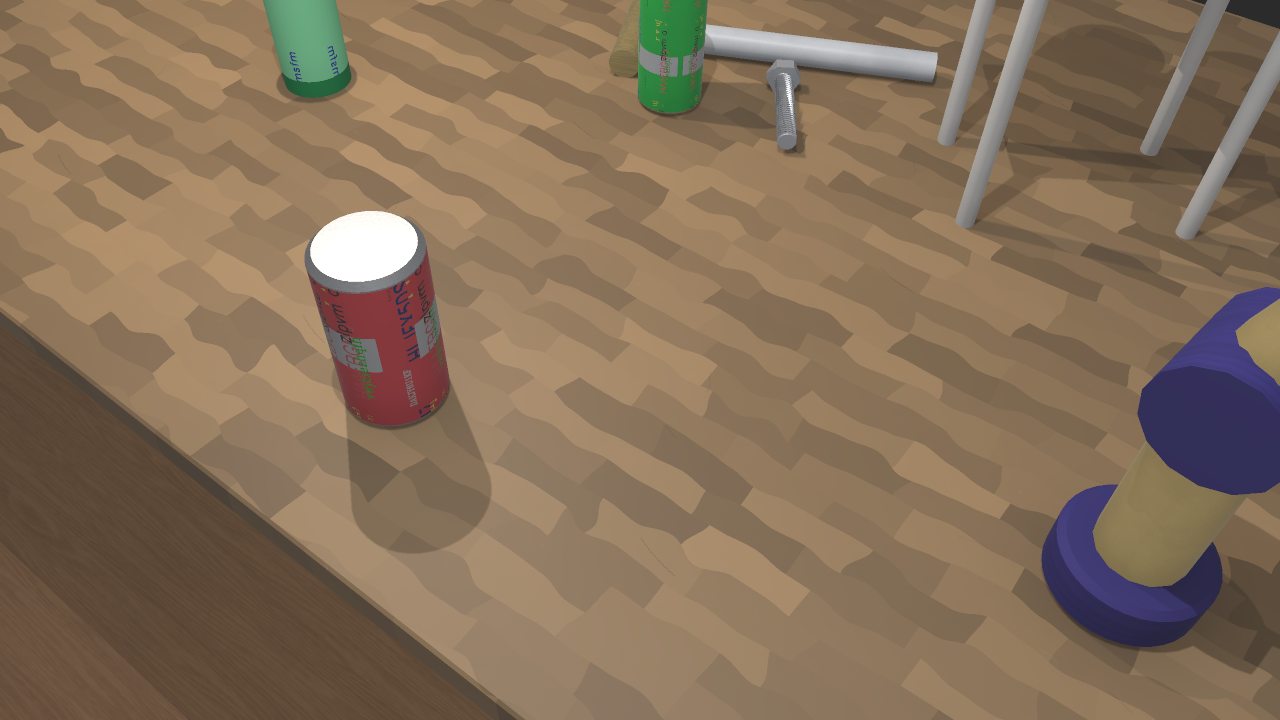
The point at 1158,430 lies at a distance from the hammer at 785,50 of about 21.3 inches.
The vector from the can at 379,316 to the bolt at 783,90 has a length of 17.3 inches.
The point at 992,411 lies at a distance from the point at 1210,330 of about 8.3 inches.
